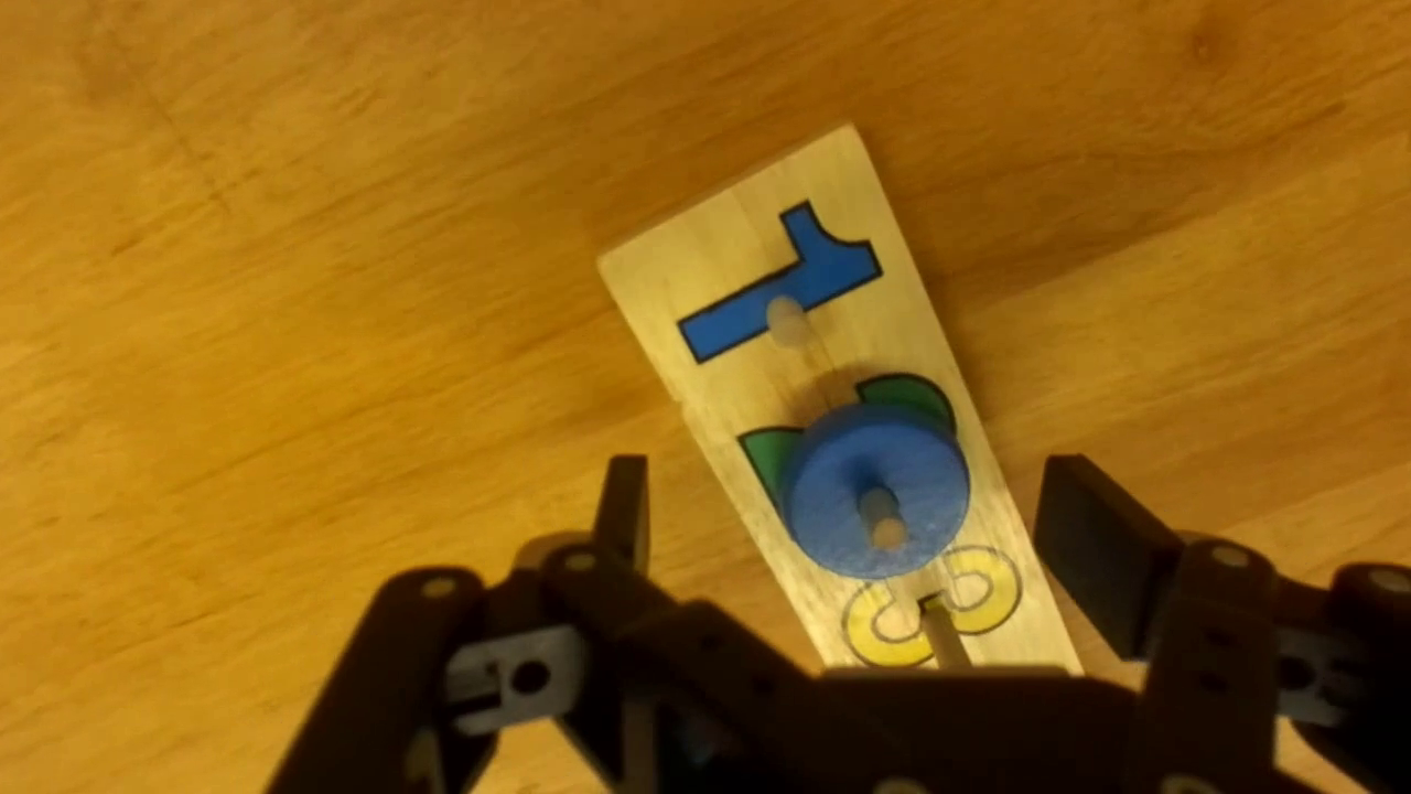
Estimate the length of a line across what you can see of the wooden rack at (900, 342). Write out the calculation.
Real size ~ 5.6 cm
Edges: (738, 510), (969, 394)
Apparent size = sqrt((969 - 738)**2 + (510 - 394)**2) = 258 px
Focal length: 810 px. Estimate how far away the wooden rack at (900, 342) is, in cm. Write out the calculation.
Distance = focal length * real size / apparent size = 810 * 5.6 / 258 = 17.6 cm
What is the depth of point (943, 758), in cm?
7.9
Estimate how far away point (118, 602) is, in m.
0.19
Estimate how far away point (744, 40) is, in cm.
14.9
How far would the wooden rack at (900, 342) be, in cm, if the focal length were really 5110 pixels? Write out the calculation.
Distance = focal length * real size / apparent size = 5110 * 5.6 / 258 = 110.9 cm
